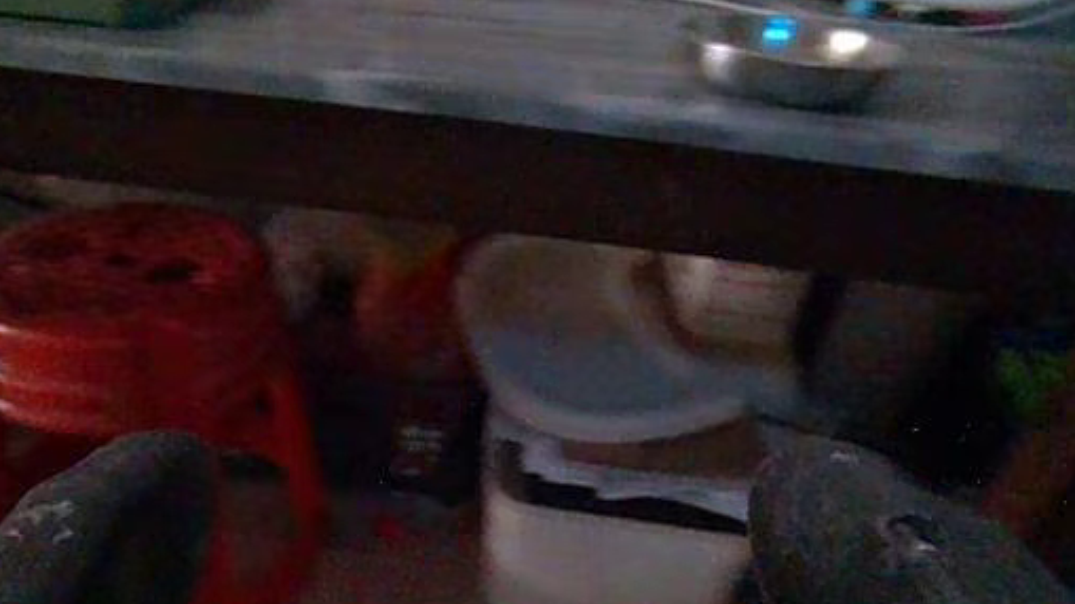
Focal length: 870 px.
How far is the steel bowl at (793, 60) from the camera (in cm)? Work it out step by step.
True size ~ 10.7 cm
Endpoints: (693, 45), (885, 75)
Apparent size = sqrt((885 - 693)**2 + (75 - 45)**2) = 194 px
Distance from the camera = focal length * true size / apparent size = 870 * 10.7 / 194 = 48.0 cm
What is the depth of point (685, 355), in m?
1.01
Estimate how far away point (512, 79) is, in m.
0.48
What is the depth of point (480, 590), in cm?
107.7
